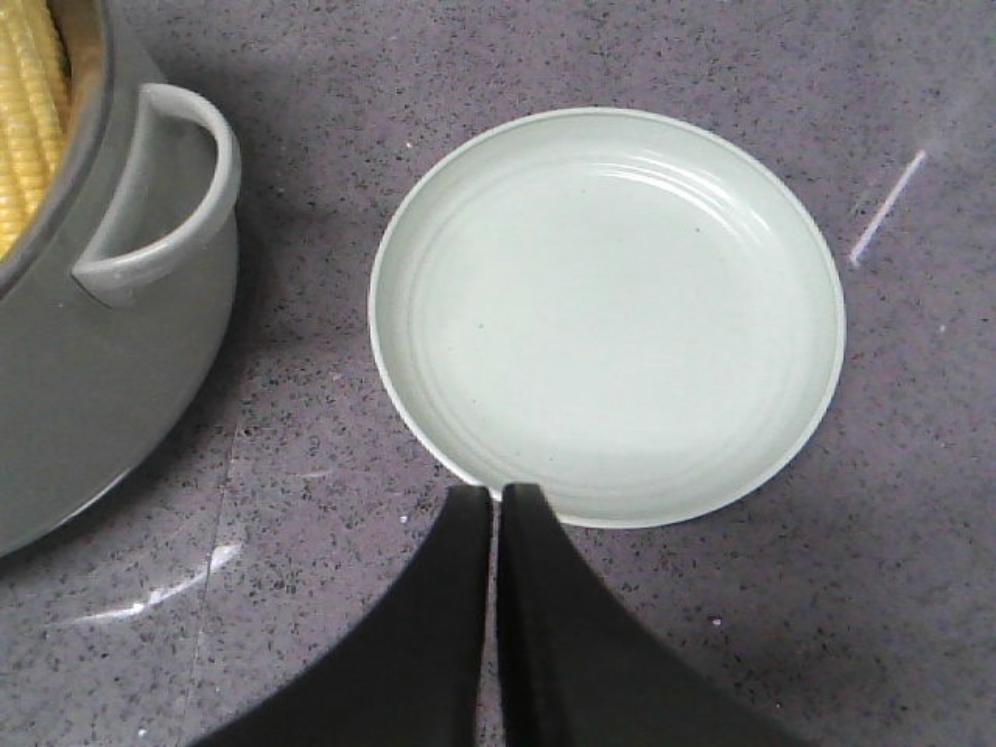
How far is it from the fingertips to the bare white plate (centimeters)?

~23.3 cm

